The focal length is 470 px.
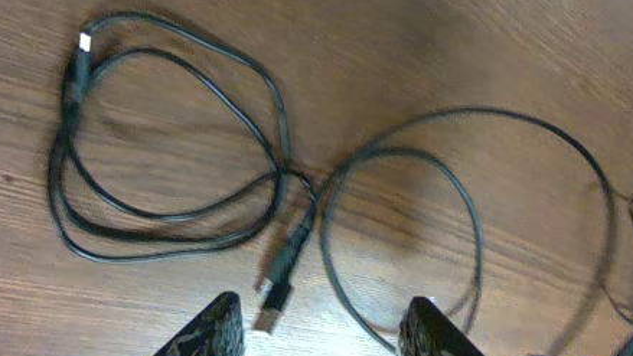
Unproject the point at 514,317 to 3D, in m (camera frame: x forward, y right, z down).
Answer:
(0.406, 0.172, 0.122)

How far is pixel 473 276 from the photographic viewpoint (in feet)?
1.212

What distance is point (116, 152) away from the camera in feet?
0.756

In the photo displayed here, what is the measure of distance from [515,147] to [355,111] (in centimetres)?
15.2

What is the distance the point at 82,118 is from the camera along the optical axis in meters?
0.220

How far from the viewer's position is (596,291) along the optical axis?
0.461 metres

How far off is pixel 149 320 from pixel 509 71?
0.292 m

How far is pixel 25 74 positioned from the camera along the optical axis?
0.206m

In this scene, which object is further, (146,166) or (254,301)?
(254,301)

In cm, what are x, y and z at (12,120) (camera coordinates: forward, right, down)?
(20.8, -13.3, -2.5)

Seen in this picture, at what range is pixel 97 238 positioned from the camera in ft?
0.774

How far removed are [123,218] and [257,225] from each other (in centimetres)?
7.2

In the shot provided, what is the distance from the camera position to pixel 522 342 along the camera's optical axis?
0.420 metres

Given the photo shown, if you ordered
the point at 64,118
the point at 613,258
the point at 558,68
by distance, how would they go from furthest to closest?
the point at 613,258 > the point at 558,68 > the point at 64,118

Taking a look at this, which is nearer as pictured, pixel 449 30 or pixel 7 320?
pixel 7 320

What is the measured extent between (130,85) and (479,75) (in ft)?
0.758

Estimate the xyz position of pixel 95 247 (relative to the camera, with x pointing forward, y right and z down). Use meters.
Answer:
(0.236, -0.109, 0.034)

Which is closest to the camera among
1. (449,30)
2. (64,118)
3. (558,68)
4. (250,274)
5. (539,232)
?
(64,118)

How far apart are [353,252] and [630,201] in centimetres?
32.6

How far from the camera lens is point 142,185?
0.239 m

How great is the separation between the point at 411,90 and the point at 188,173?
0.493ft

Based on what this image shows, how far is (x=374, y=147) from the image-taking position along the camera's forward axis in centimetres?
29.8

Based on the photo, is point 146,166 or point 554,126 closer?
point 146,166
